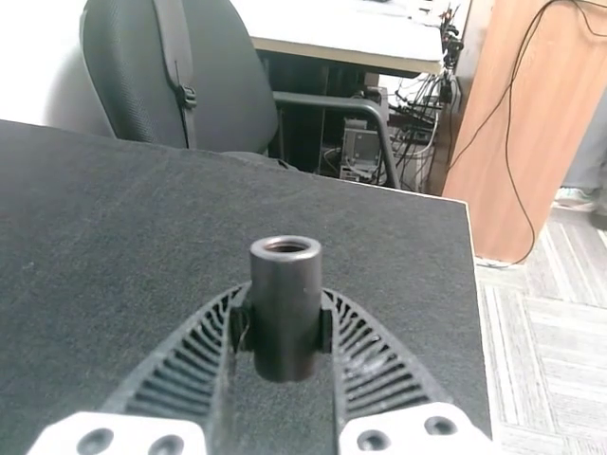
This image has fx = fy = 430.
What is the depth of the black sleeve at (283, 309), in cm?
11.5
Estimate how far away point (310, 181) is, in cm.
39.6
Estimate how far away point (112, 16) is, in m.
0.472
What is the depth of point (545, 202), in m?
1.153
